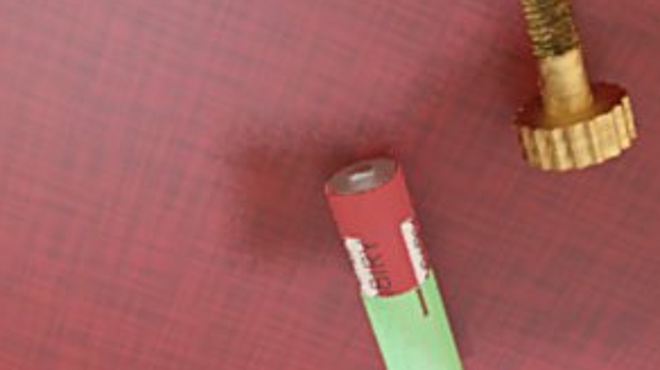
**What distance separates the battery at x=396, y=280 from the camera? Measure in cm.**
roughly 15.0 cm

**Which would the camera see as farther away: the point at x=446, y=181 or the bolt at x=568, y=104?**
the point at x=446, y=181

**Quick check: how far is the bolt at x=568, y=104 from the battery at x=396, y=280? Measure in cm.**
roughly 4.3 cm

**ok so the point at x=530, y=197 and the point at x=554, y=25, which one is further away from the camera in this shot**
the point at x=530, y=197

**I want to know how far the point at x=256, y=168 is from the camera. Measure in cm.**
roughly 15.7 cm

